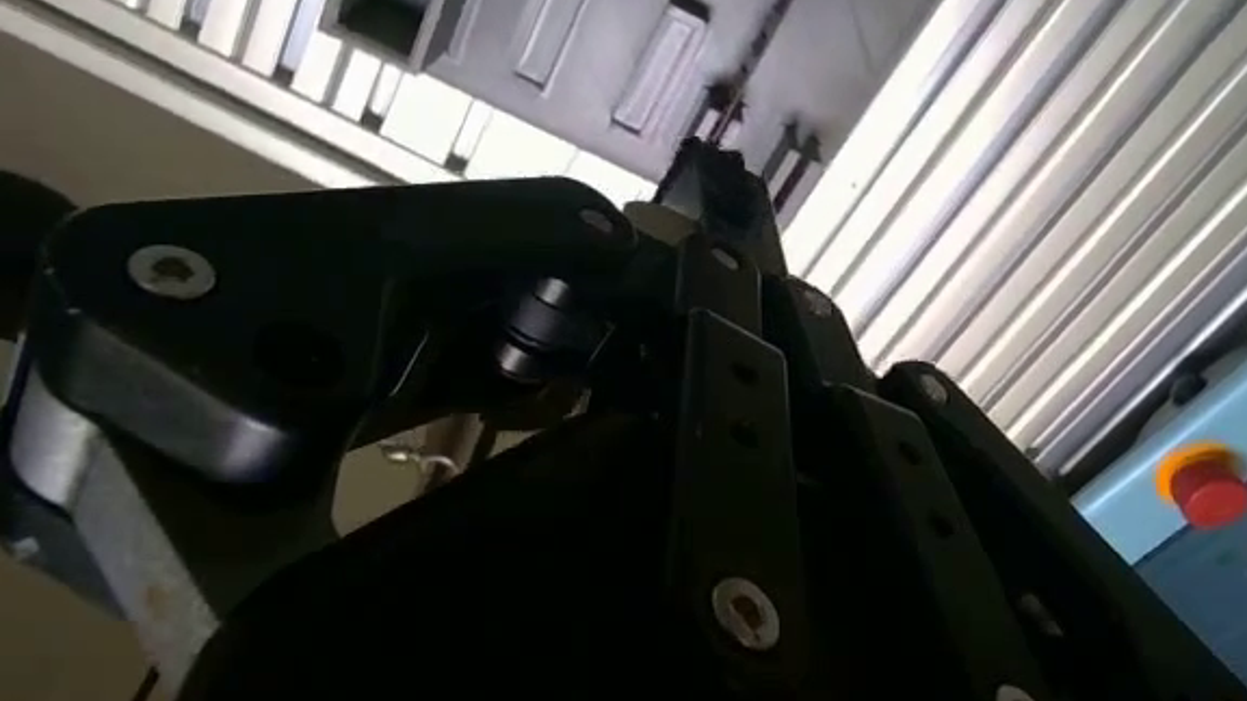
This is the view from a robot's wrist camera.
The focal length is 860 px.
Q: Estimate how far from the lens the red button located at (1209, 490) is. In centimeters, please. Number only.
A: 36.6
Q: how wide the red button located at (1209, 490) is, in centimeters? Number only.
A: 2.7
